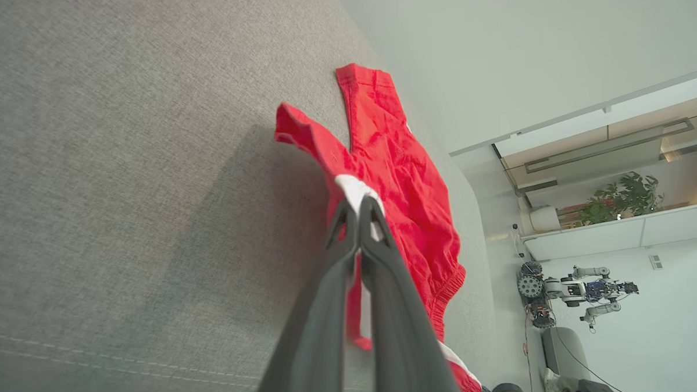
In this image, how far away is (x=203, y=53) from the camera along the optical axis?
184 millimetres

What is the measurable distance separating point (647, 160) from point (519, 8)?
143.86 inches

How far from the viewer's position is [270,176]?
0.21m

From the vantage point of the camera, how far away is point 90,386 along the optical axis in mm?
141

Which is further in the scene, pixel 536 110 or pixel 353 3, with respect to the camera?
pixel 536 110

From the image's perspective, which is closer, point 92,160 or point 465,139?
point 92,160

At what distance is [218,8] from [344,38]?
0.598ft

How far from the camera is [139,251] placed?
0.489 feet

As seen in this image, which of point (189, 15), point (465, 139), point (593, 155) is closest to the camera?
point (189, 15)

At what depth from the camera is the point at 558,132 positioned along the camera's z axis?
2.90 m

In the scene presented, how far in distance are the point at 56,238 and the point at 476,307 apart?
1.884ft

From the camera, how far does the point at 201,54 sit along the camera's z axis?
183mm

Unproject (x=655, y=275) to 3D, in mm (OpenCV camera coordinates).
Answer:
(2852, 746, 2502)

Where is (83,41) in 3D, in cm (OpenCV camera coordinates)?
(-13.6, -8.0, 13.6)

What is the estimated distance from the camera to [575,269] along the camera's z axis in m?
2.55

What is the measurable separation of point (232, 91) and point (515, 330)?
2.71 metres

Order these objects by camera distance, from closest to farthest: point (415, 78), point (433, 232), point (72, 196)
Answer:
1. point (72, 196)
2. point (433, 232)
3. point (415, 78)

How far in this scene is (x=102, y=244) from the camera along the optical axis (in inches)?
5.41

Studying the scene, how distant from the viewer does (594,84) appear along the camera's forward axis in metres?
0.71

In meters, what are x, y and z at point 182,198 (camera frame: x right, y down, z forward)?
(-0.097, 0.001, 0.165)

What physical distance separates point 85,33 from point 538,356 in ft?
11.22

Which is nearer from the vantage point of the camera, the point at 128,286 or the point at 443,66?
the point at 128,286

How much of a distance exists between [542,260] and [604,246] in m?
0.58
